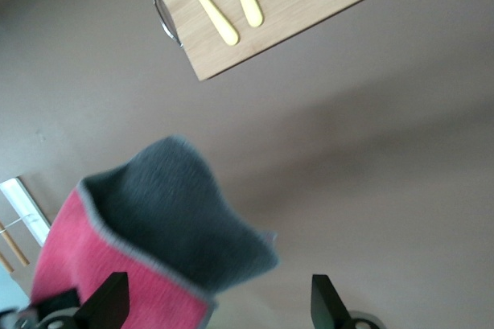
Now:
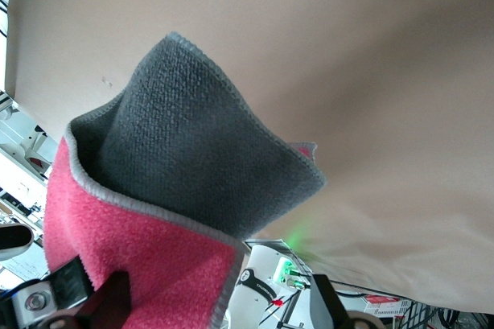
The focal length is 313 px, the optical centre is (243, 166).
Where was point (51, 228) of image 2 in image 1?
[50, 262]
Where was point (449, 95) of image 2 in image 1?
[340, 211]
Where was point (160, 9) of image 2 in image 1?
[124, 90]
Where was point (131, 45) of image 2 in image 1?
[83, 110]
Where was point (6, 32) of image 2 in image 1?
out of view
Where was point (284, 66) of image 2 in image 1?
[221, 162]
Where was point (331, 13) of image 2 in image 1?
[266, 133]
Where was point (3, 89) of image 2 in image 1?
out of view
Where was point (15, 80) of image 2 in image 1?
out of view
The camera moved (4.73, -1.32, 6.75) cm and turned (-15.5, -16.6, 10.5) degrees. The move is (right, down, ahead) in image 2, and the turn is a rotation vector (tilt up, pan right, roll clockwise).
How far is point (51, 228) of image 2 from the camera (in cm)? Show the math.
Match in image 1: (50, 262)
Lens distortion: small
With the camera's turn undone = (50, 262) rotated by (15.5, 16.6, -10.5) degrees = (175, 189)
Disparity in x = 175 − 51 = 124 px
Pixels from centre = 175 − 243 = -68 px
Depth = (focal length × move right − pixels from centre × move ahead) ÷ disparity = (313 × 4.73 − (-68) × 6.75) ÷ 124 = (1480.49 − (-459)) ÷ 124 = 1939.49 ÷ 124 = 15.6 cm
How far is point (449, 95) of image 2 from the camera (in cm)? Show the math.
Match in image 1: (340, 211)
Lens distortion: small
With the camera's turn undone = (340, 211) rotated by (15.5, 16.6, -10.5) degrees = (453, 95)
Disparity in x = 453 − 449 = 4 px, too small to triangulate
Estimated depth ≈ 41.1 cm
